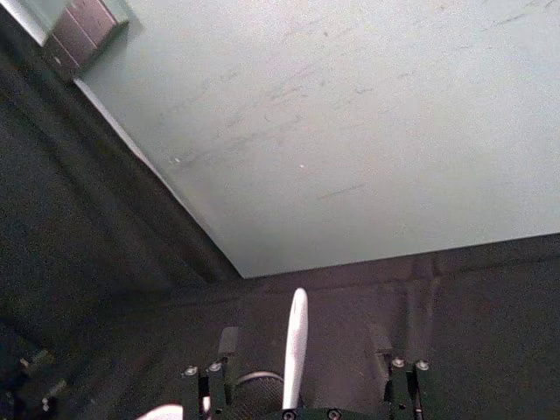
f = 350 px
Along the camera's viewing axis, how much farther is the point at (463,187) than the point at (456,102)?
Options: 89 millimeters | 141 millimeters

89 millimeters

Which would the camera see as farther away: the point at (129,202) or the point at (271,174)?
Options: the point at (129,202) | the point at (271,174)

the point at (129,202)

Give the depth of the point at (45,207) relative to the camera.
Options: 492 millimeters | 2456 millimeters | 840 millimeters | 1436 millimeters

840 millimeters

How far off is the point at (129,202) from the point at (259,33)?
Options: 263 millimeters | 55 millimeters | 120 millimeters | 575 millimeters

575 millimeters

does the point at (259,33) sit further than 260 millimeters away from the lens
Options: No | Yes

Yes

